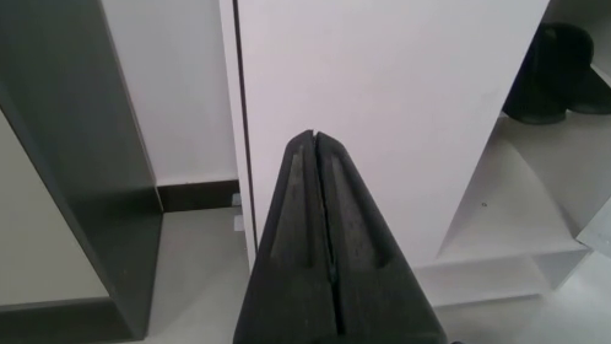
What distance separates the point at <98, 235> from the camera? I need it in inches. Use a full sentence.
The point at <98, 235> sits 17.1 in from the camera.
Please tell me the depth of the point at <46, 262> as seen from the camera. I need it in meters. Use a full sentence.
From the viewpoint of this photo, the point at <46, 262> is 0.415 m away.
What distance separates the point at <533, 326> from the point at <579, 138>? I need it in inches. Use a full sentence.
The segment joining the point at <533, 326> and the point at <579, 138> has a length of 11.3 in.
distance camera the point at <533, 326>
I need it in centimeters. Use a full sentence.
The point at <533, 326> has a depth from the camera of 63.5 cm.
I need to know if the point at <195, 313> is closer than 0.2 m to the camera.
no
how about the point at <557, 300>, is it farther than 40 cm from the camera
yes
